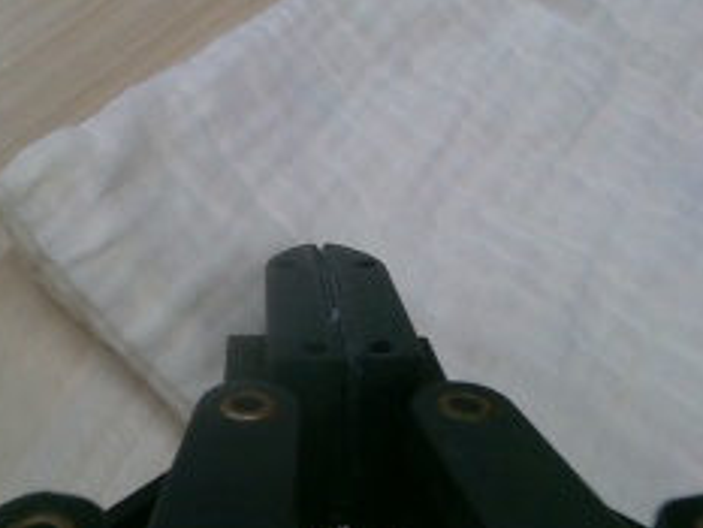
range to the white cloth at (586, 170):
141 millimeters
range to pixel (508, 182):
131 millimeters
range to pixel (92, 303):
91 millimeters
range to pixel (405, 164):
127 millimeters
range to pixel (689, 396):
110 millimeters
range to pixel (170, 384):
90 millimeters
